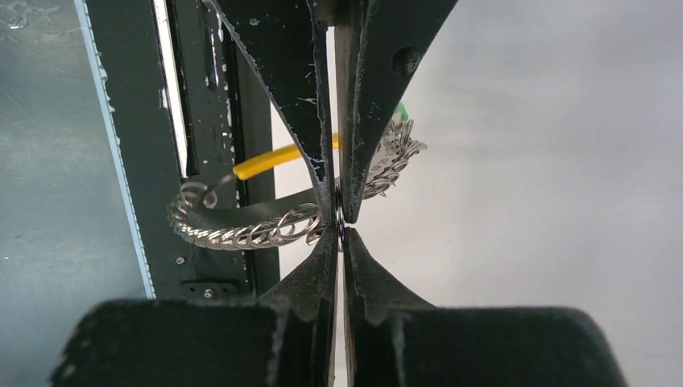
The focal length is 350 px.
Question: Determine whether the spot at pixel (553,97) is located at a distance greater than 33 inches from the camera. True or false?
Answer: false

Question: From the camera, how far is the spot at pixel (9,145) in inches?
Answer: roughly 14.1 inches

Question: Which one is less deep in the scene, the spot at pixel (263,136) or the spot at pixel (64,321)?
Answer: the spot at pixel (263,136)

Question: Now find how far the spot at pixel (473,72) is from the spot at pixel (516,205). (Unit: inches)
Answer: roughly 6.3 inches

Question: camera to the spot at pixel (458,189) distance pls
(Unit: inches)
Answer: roughly 15.2 inches

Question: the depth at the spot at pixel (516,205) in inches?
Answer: roughly 15.6 inches

